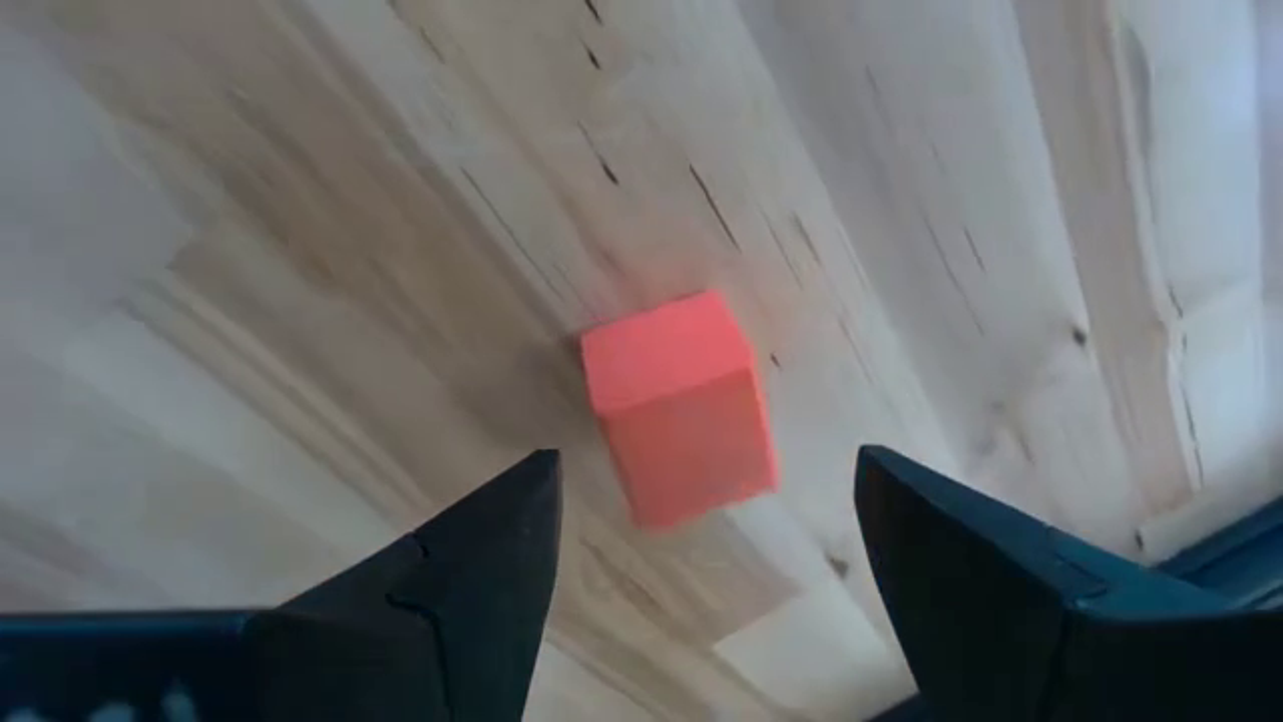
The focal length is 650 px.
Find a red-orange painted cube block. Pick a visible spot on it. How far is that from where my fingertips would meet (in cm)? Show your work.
Where the fingertips would meet: at (717, 472), depth ≈ 10.9 cm
Red-orange painted cube block: at (674, 390), depth ≈ 11.6 cm
Ahead = object depth - fingertip depth = 11.6 - 10.9 = 0.7 cm
Right of the fingertips ≈ -0.7 cm
Down from the fingertips ≈ -1.3 cm
Distance = √(ahead² + right² + down²) = √(0.7² + (-0.7)² + (-1.3)²) = 1.6 cm
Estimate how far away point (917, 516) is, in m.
0.085
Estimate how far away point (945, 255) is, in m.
0.151
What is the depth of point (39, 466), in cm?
13.2
